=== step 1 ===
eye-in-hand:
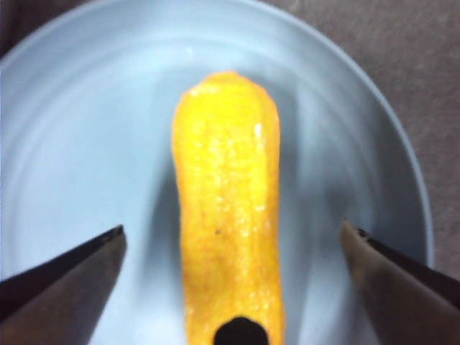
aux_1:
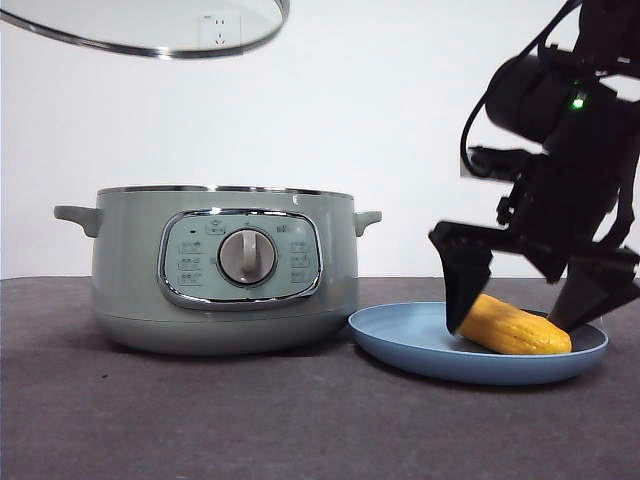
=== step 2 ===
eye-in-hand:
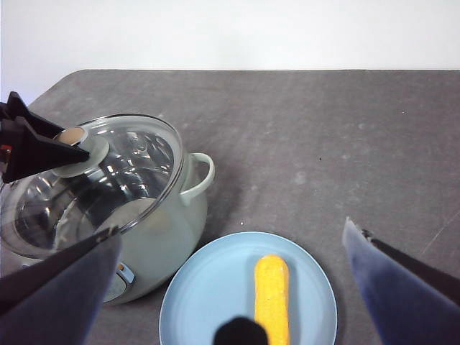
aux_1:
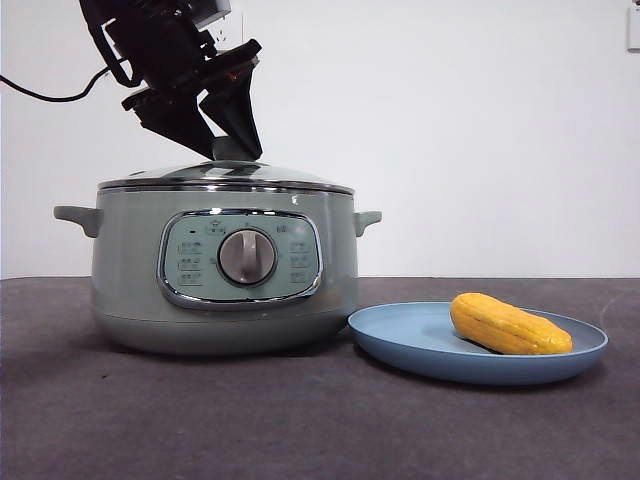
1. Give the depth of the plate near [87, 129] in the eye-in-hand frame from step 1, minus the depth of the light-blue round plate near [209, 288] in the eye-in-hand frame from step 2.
-25.6 centimetres.
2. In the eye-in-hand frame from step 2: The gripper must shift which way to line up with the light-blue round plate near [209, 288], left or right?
Left.
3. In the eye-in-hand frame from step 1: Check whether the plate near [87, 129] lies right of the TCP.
No.
